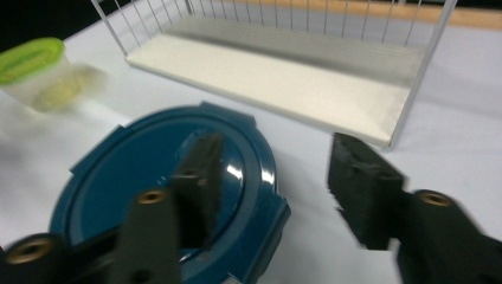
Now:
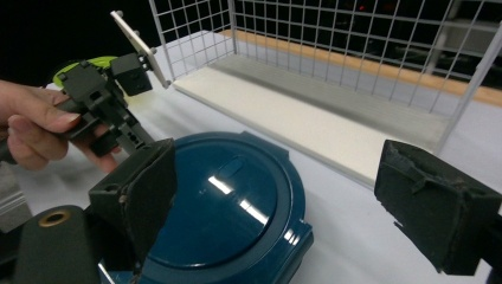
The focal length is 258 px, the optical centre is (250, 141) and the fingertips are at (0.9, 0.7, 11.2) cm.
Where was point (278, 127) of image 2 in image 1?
[245, 89]
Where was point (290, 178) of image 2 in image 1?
[258, 147]
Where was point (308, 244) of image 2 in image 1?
[285, 217]
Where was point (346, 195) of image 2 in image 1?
[324, 151]
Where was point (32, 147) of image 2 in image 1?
out of view
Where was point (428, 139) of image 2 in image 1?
[404, 75]
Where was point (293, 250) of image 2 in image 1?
[270, 225]
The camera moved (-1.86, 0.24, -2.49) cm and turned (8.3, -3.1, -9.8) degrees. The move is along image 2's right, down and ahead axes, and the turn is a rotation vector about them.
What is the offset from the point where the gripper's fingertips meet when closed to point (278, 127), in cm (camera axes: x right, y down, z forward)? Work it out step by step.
Match in image 1: (245, 89)
Lens distortion: small
With the camera's turn undone = (245, 89) rotated by (-8.3, 3.1, 9.8) degrees = (265, 128)
Disparity in x = 265 − 278 = -13 px
Pixels from centre = 265 − 250 = 15 px
Depth = (focal length × move right − pixels from centre × move ahead) ÷ disparity = (258 × (-1.86) − 15 × (-2.49)) ÷ (-13) = (-479.88 − (-37.35)) ÷ (-13) = -442.53 ÷ (-13) = 34.0 cm
Right of the camera = (x − centre x) × depth ÷ focal length = (278 − 250) × 34.0 ÷ 258 = 3.7 cm
Down from the camera = (y − centre y) × depth ÷ focal length = (127 − 141) × 34.0 ÷ 258 = -1.8 cm
From the fingertips = (right, down, depth) − fingertips = (3.7, -1.8, 34.0) − (0.9, 0.7, 11.2) = (2.8, -2.5, 22.8) cm
Would closing now pinch that exact spot? no
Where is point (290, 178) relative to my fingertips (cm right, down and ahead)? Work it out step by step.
Match in image 1: (258, 147)
Lens distortion: small
With the camera's turn undone = (258, 147) rotated by (-8.3, 3.1, 9.8) degrees = (268, 187)
Disparity in x = 268 − 290 = -22 px
Pixels from centre = 268 − 250 = 18 px
Depth = (focal length × move right − pixels from centre × move ahead) ÷ disparity = (258 × (-1.86) − 18 × (-2.49)) ÷ (-22) = (-479.88 − (-44.82)) ÷ (-22) = -435.06 ÷ (-22) = 19.8 cm
Right of the camera = (x − centre x) × depth ÷ focal length = (290 − 250) × 19.8 ÷ 258 = 3.1 cm
Down from the camera = (y − centre y) × depth ÷ focal length = (178 − 141) × 19.8 ÷ 258 = 2.8 cm
From the fingertips = (right, down, depth) − fingertips = (3.1, 2.8, 19.8) − (0.9, 0.7, 11.2) = (2.2, 2.1, 8.6) cm
Would closing now pinch that exact spot? no
